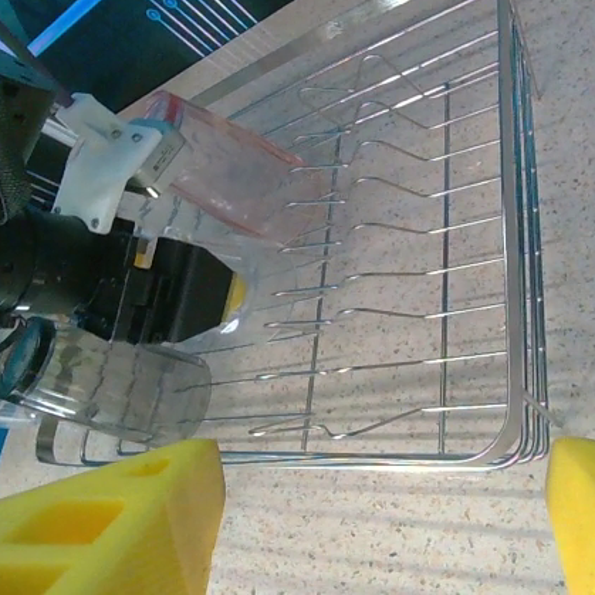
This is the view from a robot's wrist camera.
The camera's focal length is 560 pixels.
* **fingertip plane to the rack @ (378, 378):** 25.3 centimetres
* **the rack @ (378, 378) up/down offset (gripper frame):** down 18.1 centimetres
